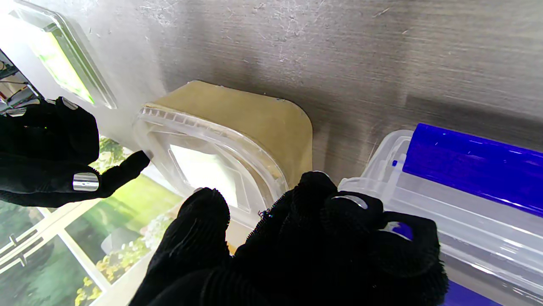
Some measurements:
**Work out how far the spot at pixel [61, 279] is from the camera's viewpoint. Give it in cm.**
Roughly 34.3 cm.

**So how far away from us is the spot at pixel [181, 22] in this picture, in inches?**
Roughly 7.4 in.

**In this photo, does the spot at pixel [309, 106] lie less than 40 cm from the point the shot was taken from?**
Yes.

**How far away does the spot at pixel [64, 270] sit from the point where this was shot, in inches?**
Roughly 14.0 in.

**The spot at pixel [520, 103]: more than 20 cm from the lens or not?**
No.

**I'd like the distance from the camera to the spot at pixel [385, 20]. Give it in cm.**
Roughly 11.1 cm.

